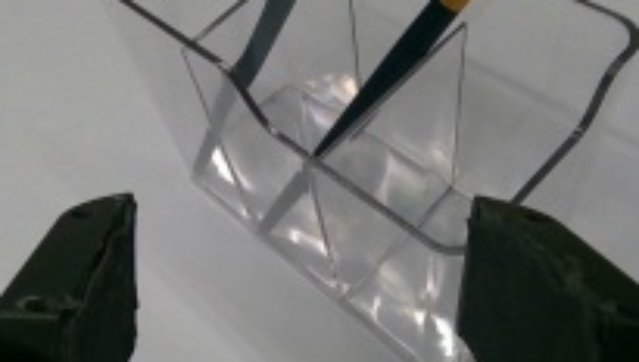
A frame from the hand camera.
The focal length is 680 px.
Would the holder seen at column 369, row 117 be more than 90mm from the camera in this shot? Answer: yes
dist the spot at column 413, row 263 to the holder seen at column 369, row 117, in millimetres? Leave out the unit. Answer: 39
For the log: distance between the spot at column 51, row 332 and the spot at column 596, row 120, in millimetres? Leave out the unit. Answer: 128
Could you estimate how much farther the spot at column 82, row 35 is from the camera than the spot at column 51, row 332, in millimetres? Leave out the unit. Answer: 253
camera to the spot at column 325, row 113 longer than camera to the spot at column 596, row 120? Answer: yes
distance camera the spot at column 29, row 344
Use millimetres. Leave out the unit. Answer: 65
